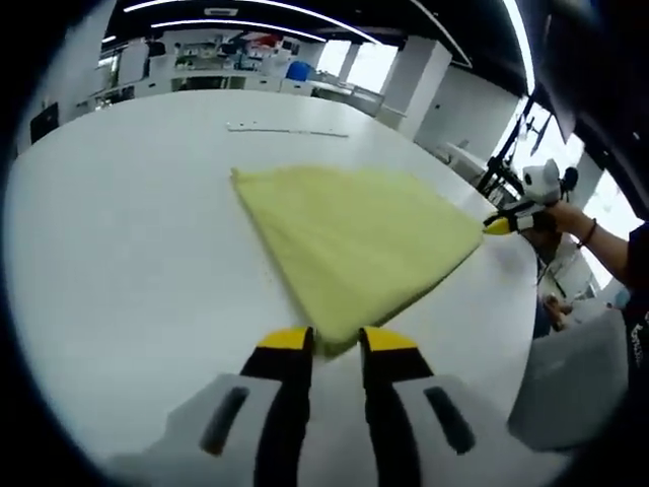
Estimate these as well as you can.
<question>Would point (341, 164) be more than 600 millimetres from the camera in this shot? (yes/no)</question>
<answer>No</answer>
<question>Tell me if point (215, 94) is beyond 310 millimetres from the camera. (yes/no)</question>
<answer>Yes</answer>
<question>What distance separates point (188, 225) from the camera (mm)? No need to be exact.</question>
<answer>~160 millimetres</answer>
